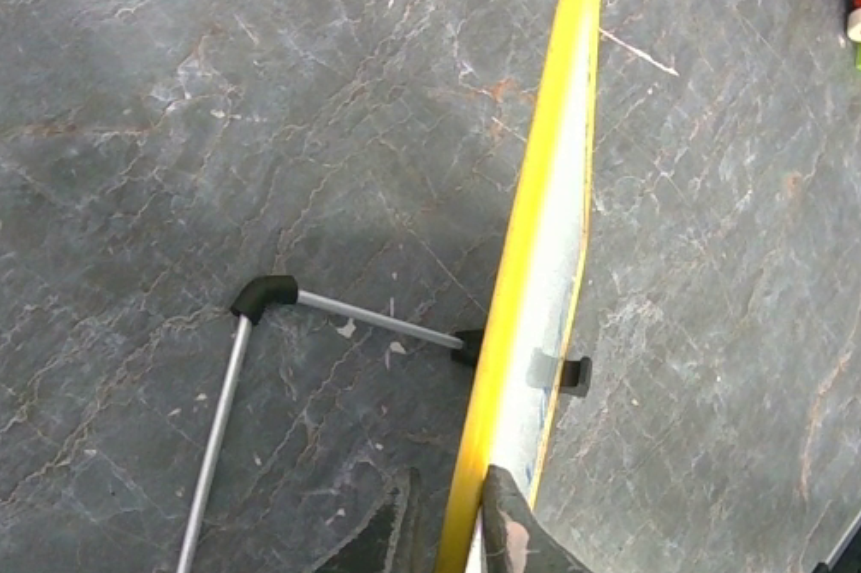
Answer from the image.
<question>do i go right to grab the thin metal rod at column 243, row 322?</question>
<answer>No</answer>
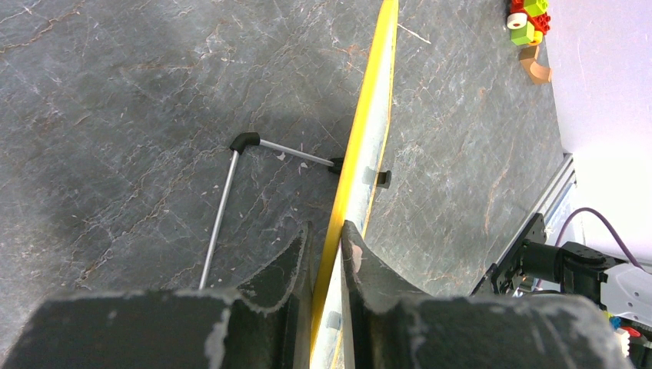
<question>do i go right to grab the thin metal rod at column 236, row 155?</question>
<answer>No</answer>
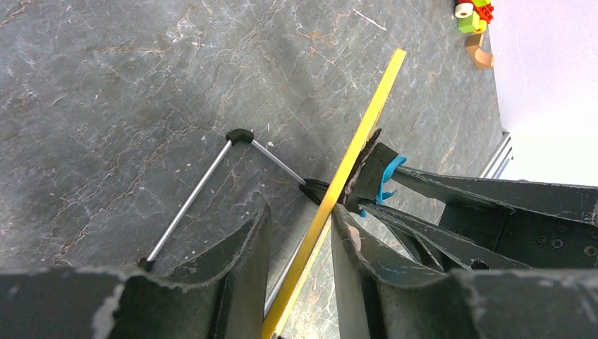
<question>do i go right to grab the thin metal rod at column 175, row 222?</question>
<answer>No</answer>
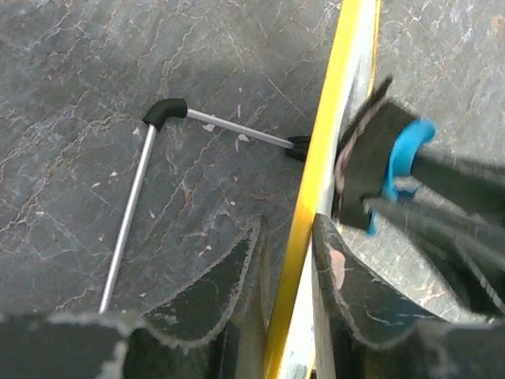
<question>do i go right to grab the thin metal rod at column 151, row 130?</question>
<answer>No</answer>
